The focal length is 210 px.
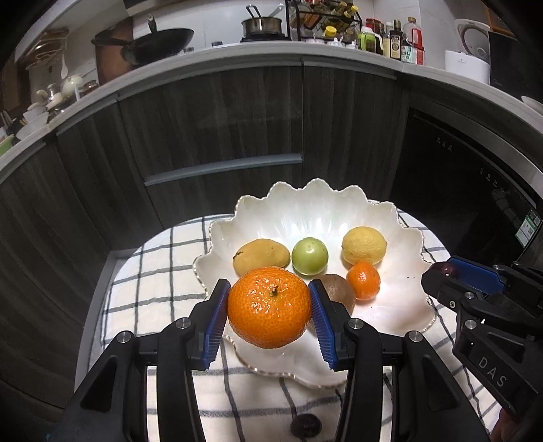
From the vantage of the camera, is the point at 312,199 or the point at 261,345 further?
the point at 312,199

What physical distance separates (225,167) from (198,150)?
0.111 m

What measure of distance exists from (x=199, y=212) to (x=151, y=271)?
0.531m

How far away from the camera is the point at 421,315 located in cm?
16.5

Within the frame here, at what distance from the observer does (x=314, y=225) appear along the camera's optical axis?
1.079 ft

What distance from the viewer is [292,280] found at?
0.345ft

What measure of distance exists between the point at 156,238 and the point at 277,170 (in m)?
0.496

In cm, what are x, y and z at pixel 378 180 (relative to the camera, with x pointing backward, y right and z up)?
(-79.6, 47.2, 21.6)

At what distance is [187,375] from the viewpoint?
4.8 centimetres

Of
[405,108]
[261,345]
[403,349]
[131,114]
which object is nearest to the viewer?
[403,349]

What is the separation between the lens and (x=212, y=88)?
19.72 inches

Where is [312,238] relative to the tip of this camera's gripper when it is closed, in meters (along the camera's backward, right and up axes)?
(-0.130, 0.055, 0.025)

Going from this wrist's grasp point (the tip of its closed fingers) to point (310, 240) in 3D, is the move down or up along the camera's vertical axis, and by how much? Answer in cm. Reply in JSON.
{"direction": "up", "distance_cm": 2.3}

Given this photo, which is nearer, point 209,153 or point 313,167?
point 209,153

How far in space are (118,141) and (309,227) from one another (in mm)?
698

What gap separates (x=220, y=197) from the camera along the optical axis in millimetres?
769

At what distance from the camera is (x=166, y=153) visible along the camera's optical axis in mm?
620

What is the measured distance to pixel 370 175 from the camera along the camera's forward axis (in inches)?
30.66

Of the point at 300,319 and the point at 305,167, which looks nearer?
the point at 300,319

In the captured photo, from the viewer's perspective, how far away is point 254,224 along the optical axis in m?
0.306

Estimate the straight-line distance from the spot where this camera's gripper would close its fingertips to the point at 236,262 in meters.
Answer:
0.126

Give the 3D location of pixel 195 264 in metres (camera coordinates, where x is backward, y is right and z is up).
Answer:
(-0.217, -0.080, -0.037)

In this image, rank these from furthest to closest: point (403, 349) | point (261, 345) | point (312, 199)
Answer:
1. point (312, 199)
2. point (261, 345)
3. point (403, 349)

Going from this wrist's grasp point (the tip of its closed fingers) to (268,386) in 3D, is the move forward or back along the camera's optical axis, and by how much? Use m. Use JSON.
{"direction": "forward", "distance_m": 0.048}

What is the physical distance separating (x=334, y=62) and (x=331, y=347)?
715mm

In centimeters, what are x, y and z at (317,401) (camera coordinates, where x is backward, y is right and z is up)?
(-16.0, 5.0, -17.9)

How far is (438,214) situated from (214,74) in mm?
836
